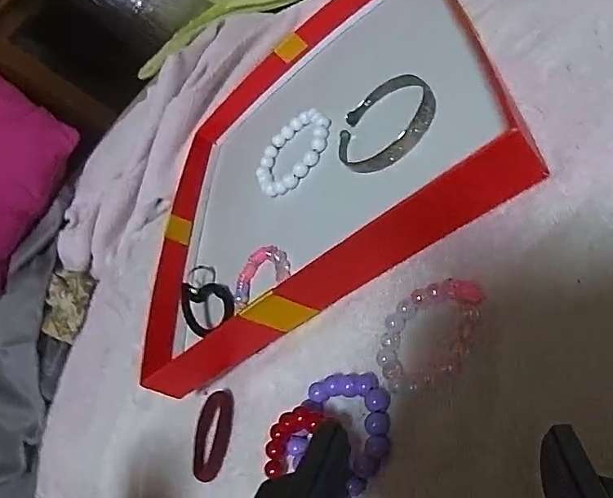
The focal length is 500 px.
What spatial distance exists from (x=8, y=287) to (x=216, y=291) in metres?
0.653

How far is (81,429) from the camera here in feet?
1.622

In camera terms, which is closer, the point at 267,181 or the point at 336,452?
the point at 336,452

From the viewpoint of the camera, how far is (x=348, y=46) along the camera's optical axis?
1.190 feet

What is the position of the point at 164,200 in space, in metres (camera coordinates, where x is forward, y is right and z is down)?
(0.617, -0.181, -0.063)

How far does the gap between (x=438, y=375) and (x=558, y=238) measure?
6.7 cm

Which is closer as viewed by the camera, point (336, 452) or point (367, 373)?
point (336, 452)

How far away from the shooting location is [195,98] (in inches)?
21.76

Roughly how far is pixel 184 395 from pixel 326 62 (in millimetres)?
263

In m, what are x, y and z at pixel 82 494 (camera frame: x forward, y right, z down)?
(0.427, -0.240, 0.229)

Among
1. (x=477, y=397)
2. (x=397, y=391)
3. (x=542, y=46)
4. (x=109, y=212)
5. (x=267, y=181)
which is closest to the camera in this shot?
(x=477, y=397)

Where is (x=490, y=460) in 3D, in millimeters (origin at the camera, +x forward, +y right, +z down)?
(143, 57, 68)

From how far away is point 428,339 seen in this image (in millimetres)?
186

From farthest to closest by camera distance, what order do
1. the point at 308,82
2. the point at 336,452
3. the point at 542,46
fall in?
the point at 308,82 → the point at 542,46 → the point at 336,452

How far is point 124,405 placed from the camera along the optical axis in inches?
15.96

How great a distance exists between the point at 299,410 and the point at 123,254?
0.526 meters

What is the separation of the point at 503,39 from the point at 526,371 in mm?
186

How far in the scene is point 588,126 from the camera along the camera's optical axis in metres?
0.175

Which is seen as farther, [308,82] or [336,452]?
[308,82]

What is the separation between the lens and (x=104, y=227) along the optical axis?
0.679 metres

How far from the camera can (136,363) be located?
41.6 centimetres

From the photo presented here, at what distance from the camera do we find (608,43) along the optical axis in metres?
0.188

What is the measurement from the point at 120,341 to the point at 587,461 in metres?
0.471
